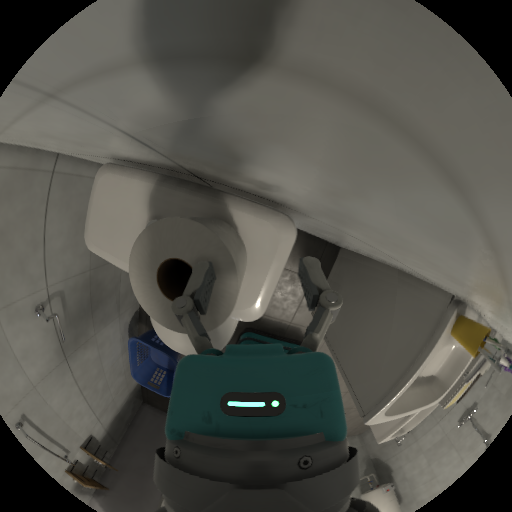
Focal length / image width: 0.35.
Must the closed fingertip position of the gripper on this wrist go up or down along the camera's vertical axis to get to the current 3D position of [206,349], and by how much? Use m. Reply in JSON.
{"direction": "down", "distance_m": 0.031}

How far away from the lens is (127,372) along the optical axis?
1.064 meters

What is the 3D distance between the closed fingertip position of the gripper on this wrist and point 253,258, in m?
0.122

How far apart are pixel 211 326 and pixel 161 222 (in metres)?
0.102

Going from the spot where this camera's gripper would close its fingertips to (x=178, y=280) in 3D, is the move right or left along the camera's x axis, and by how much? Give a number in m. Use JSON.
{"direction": "left", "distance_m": 0.085}

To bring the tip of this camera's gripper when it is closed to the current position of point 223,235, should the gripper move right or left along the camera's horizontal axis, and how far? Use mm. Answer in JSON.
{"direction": "left", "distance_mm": 29}

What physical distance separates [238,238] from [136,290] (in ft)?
0.423

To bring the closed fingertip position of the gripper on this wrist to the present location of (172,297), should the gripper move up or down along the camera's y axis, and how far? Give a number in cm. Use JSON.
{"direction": "down", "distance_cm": 2.8}

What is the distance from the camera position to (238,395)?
4.2 centimetres

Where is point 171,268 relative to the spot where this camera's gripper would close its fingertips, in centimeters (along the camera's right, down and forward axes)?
(-8.9, 0.2, 5.6)

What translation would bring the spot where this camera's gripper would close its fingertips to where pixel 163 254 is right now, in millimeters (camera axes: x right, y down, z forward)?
(-80, -12, 23)

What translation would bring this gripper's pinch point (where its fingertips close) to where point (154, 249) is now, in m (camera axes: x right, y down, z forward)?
(-0.089, -0.017, 0.022)

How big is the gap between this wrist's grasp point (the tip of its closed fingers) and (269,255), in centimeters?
12.2

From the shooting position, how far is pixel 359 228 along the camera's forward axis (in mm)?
179

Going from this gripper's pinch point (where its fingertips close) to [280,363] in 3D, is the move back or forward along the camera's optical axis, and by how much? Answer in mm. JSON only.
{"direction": "back", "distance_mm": 68}

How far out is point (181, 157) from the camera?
146 millimetres

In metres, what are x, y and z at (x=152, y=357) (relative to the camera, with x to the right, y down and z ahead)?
(-0.917, 0.900, 1.251)

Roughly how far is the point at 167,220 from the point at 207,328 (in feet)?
0.337

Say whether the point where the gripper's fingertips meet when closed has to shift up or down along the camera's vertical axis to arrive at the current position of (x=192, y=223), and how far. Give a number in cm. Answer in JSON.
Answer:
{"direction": "up", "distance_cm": 3.7}

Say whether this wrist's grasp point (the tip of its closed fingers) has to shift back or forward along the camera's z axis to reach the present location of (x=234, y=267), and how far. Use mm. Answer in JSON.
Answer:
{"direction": "forward", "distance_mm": 23}
